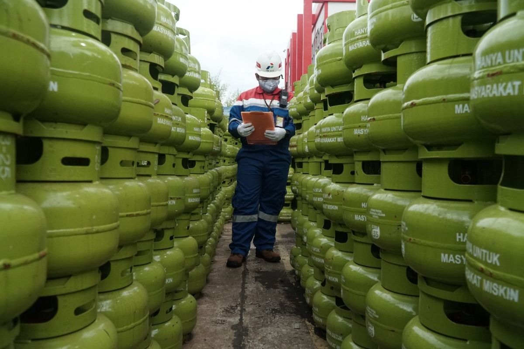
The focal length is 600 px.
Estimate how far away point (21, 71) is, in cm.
217.7
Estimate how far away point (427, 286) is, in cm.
260.3
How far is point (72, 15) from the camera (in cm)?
246.9
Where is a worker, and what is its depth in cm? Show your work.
Position in the image: (260, 165)
Endpoints: (240, 265), (270, 50)
Apparent size = sqrt((270 - 240)**2 + (265 - 50)**2) = 217 px
True size ~ 177.2 cm
Depth = focal length * true size / apparent size = 600 * 177.2 / 217 = 490.0 cm
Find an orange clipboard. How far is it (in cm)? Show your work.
Position in the image: (259, 126)
Endpoints: (255, 111), (263, 144)
Apparent size = sqrt((263 - 255)**2 + (144 - 111)**2) = 34 px
True size ~ 25.2 cm
Depth = focal length * true size / apparent size = 600 * 25.2 / 34 = 444.7 cm
